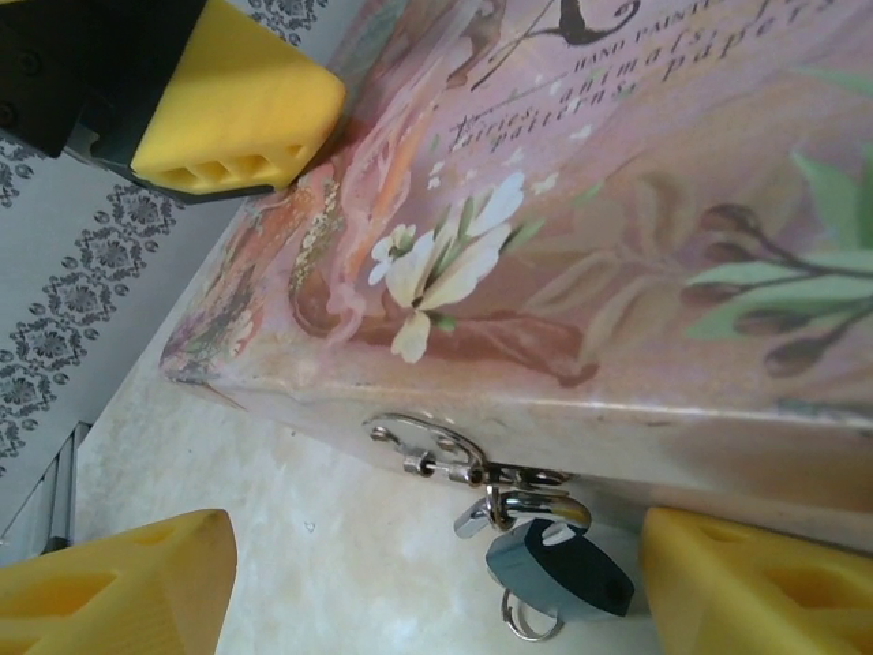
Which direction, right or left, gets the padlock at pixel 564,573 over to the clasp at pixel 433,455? Left.
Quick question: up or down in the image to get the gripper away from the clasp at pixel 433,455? Down.
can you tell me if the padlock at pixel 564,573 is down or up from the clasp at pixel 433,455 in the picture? Down.
